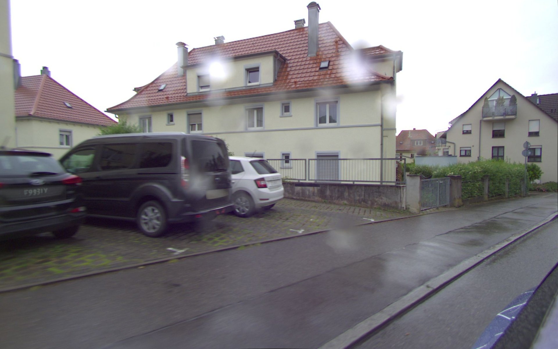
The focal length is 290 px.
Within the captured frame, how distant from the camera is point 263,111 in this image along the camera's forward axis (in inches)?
643

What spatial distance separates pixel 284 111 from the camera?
16017 millimetres

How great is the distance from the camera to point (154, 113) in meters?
19.6

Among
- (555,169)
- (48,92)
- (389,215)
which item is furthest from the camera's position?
(555,169)

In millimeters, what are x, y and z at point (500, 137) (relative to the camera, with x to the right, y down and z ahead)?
(26461, -3823, 33974)

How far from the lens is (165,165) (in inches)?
195

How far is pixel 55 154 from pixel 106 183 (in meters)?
1.25

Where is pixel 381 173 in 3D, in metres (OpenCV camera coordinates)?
(5.22, 0.09, 14.16)

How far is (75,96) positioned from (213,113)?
20215 mm

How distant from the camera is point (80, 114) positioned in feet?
90.1

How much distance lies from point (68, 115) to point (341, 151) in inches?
981

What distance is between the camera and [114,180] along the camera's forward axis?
211 inches

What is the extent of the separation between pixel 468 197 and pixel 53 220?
1360 centimetres

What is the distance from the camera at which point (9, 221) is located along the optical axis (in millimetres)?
3622

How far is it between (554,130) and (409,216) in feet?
114

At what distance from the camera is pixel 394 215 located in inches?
332

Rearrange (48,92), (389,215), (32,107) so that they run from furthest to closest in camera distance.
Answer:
(48,92) > (32,107) > (389,215)

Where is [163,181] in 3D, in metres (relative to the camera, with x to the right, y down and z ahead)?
(-1.92, 0.17, 4.95)

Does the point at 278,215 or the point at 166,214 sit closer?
the point at 166,214

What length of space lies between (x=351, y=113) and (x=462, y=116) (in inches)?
1162

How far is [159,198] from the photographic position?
5.06 m

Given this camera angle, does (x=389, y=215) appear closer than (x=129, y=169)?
No

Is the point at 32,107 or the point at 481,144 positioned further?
the point at 481,144
